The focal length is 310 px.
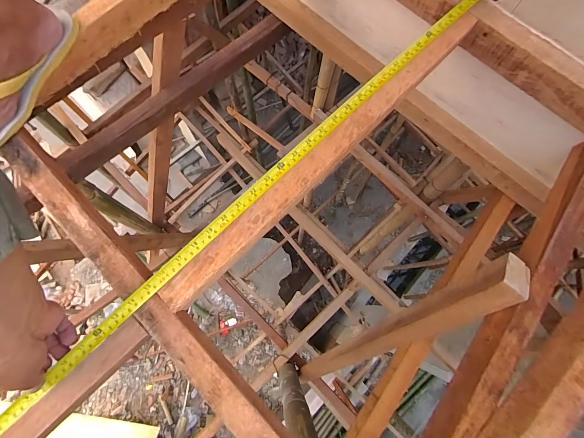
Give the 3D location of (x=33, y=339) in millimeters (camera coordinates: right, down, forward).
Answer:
(-241, 113, 286)

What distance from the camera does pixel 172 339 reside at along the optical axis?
36.7cm

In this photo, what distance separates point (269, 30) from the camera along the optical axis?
85.1cm

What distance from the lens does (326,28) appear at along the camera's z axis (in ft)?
2.508

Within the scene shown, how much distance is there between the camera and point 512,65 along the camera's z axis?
478 millimetres

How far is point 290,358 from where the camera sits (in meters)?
1.326

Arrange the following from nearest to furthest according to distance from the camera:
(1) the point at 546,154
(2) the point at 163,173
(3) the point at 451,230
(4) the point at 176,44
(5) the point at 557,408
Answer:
(5) the point at 557,408 → (1) the point at 546,154 → (4) the point at 176,44 → (2) the point at 163,173 → (3) the point at 451,230

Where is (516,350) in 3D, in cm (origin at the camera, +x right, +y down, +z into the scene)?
(30.8, 18.1, 42.0)

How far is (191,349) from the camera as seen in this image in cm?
36.5

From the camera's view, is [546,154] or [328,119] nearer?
[328,119]

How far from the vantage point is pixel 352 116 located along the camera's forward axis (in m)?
0.429

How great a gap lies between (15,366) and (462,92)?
799 millimetres

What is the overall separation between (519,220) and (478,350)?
1.495 feet

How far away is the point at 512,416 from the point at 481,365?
0.204 ft

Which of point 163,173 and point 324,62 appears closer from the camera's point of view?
point 163,173

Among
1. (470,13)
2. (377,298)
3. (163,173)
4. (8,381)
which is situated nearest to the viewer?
(8,381)

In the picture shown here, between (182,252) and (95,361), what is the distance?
160 millimetres

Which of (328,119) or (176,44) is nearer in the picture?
(328,119)

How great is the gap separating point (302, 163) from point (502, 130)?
449 mm

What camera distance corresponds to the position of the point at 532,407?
0.365 m

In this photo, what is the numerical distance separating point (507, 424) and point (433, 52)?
0.507 m

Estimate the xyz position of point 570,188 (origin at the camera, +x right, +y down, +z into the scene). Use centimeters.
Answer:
(42.9, -4.7, 47.1)

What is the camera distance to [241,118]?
8.433ft
